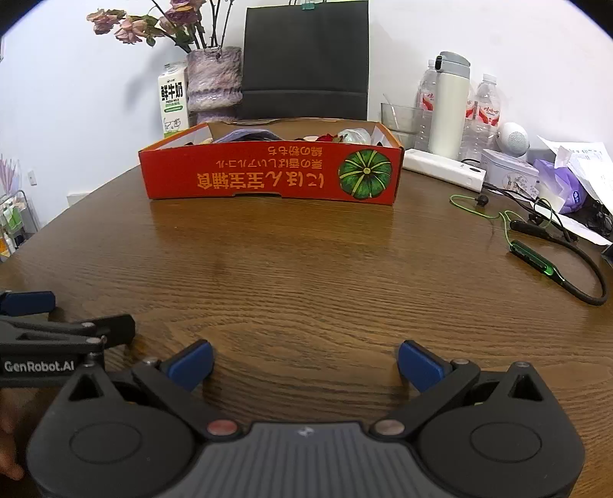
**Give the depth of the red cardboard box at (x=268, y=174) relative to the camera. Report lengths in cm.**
31.1 centimeters

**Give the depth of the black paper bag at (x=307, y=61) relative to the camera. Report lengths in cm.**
43.8 centimeters

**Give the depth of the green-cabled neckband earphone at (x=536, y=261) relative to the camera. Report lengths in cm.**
22.4 centimeters

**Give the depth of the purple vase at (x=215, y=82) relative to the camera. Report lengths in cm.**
47.8 centimeters

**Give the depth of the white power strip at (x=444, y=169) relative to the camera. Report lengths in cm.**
40.4 centimeters

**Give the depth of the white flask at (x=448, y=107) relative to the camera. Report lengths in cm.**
40.0 centimeters

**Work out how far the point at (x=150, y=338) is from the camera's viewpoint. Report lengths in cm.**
16.4 centimeters

